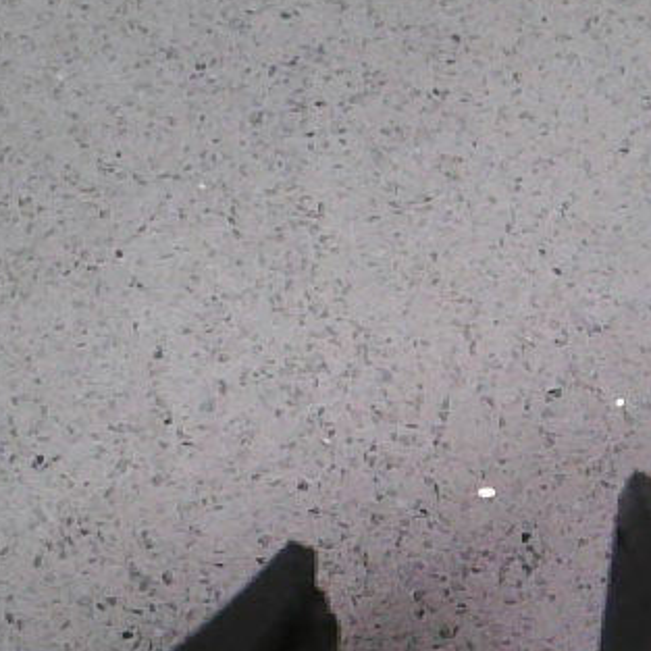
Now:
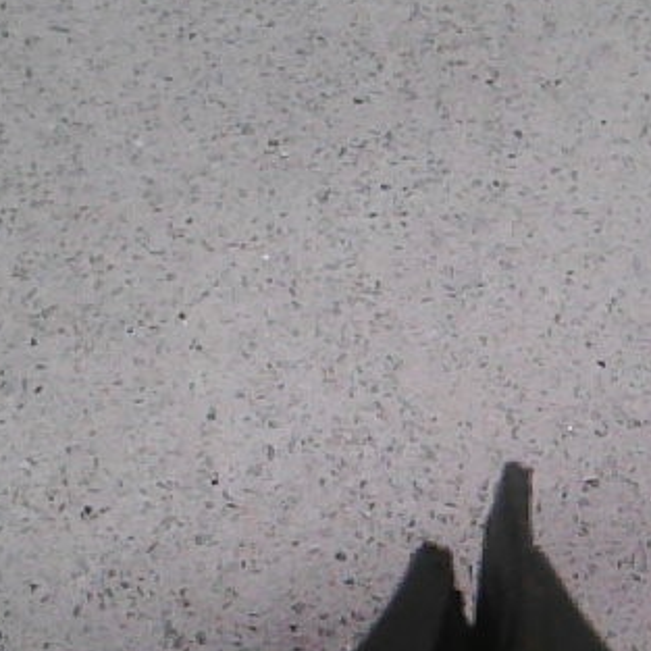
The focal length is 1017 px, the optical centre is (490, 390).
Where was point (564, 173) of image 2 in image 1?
[507, 76]
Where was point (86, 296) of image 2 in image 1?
[18, 240]
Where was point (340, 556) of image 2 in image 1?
[302, 486]
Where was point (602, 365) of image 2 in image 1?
[557, 272]
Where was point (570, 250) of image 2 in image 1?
[518, 156]
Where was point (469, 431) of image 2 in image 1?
[425, 350]
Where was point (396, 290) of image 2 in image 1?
[339, 210]
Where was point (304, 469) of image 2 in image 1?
[259, 401]
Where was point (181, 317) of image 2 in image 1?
[119, 254]
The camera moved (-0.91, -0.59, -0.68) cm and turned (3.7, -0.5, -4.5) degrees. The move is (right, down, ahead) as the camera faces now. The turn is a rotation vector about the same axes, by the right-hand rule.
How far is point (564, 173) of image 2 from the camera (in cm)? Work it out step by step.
In image 1: (507, 76)
Lens distortion: small
Corrected for the turn = (507, 76) rotated by (-3.7, 0.5, 4.5) degrees = (537, 149)
Disparity in x = 537 - 564 = -27 px
Pixels from centre = 537 - 490 = 47 px
Depth = (focal length * move right - pixels from centre * move ahead) / disparity = (1017 * (-0.91) - 47 * (-0.68)) / (-27) = (-925.47 - (-31.96)) / (-27) = -893.51 / (-27) = 33.1 cm
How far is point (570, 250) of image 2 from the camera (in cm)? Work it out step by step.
In image 1: (518, 156)
Lens distortion: small
Corrected for the turn = (518, 156) rotated by (-3.7, 0.5, 4.5) degrees = (542, 227)
Disparity in x = 542 - 570 = -28 px
Pixels from centre = 542 - 490 = 52 px
Depth = (focal length * move right - pixels from centre * move ahead) / disparity = (1017 * (-0.91) - 52 * (-0.68)) / (-28) = (-925.47 - (-35.36)) / (-28) = -890.11 / (-28) = 31.8 cm
